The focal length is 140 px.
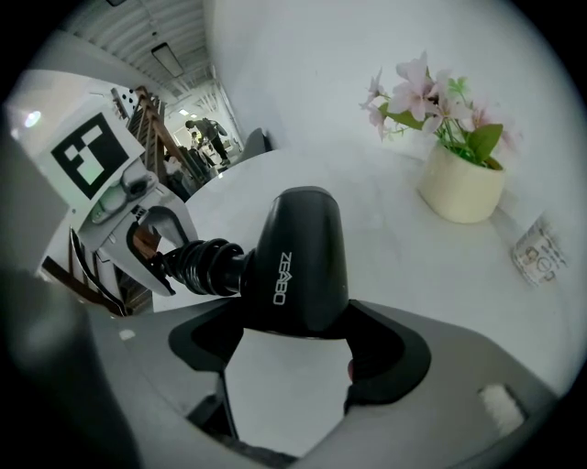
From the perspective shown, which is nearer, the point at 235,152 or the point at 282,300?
the point at 282,300

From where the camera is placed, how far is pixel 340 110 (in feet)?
1.053

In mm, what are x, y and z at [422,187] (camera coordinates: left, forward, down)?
(-198, 166, -70)

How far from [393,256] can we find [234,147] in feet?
13.177

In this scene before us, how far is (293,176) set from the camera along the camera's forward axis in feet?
0.918

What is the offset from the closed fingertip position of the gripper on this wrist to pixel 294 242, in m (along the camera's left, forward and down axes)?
(-0.006, 0.000, -0.045)

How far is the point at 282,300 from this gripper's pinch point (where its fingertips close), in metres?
0.017

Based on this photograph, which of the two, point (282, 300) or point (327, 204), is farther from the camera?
point (327, 204)

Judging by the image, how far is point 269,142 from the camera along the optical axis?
106.7 cm

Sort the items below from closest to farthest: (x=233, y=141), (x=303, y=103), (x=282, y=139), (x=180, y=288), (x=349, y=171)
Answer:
(x=180, y=288)
(x=349, y=171)
(x=303, y=103)
(x=282, y=139)
(x=233, y=141)

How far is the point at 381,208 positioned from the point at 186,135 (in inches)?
174.65

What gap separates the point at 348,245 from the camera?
0.156 meters

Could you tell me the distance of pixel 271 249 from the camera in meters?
0.108

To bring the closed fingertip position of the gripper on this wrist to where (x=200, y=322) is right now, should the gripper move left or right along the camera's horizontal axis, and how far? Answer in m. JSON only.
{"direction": "left", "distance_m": 0.051}

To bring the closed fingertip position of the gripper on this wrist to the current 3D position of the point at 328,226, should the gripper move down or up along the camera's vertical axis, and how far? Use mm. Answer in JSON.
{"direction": "up", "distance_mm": 57}

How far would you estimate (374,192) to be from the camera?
0.192 meters

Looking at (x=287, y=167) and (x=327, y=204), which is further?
(x=287, y=167)

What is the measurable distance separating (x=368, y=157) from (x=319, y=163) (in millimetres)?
109

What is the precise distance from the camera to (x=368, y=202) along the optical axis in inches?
7.25

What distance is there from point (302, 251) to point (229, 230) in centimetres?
17.6

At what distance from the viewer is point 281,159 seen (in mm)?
359

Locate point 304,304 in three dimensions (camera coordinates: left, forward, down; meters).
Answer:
(-0.006, 0.089, 0.050)

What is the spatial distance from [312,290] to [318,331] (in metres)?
0.028

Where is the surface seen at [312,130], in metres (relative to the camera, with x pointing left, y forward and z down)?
(-0.068, 0.503, -0.427)

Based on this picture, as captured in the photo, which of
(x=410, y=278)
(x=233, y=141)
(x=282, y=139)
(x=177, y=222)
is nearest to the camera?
(x=410, y=278)

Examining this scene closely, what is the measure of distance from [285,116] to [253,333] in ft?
2.865

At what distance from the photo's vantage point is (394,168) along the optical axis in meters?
0.215
